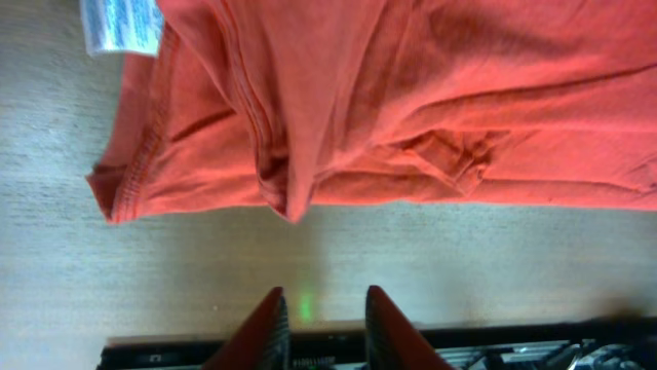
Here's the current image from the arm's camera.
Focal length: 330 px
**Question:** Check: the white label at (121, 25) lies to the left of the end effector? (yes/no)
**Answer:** Yes.

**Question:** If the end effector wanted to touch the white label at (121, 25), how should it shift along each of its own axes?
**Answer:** 0.076 meters to the left, 0.072 meters up, 0.065 meters forward.

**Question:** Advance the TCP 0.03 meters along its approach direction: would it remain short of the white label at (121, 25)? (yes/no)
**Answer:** Yes.

